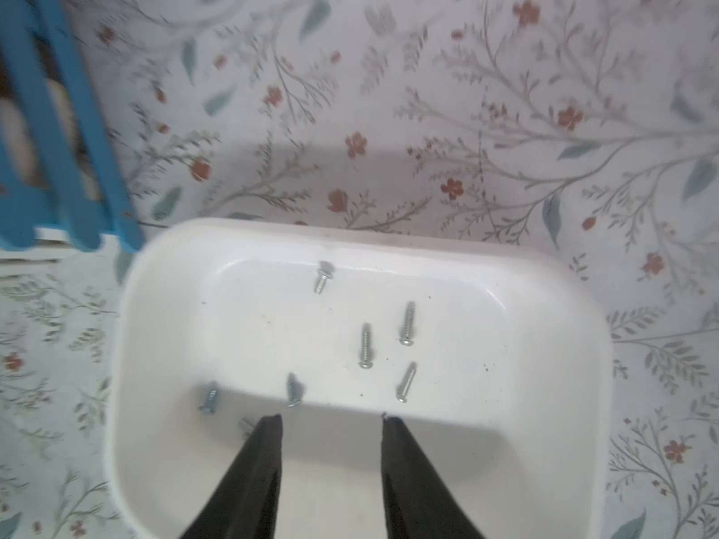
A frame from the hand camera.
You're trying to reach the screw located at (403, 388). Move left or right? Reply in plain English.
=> That's right.
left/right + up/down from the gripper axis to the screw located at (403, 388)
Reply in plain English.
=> The gripper should go 0.050 m to the right and 0.077 m down.
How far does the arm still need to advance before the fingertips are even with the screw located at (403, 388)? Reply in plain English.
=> Approximately 0.089 m.
